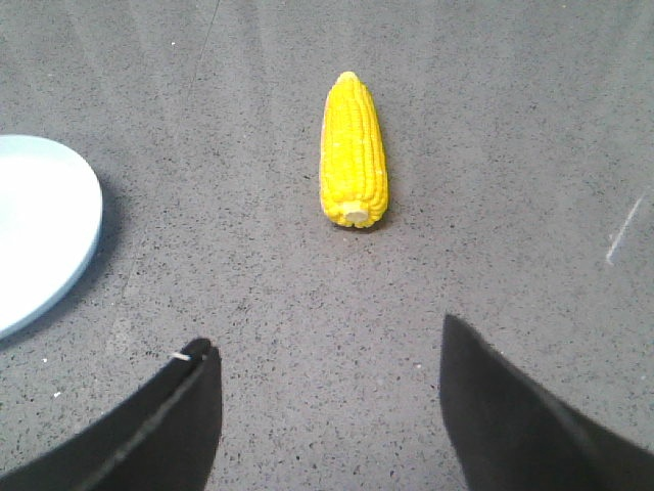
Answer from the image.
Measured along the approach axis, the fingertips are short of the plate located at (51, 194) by 29 centimeters.
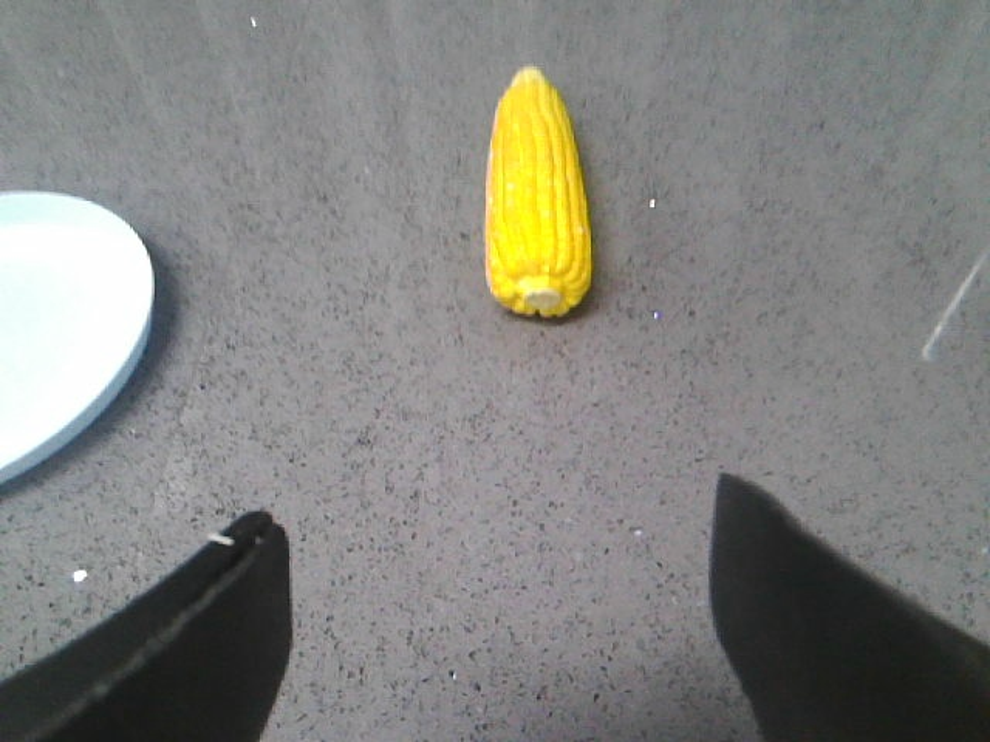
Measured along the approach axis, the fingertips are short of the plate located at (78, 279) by 28 centimeters.
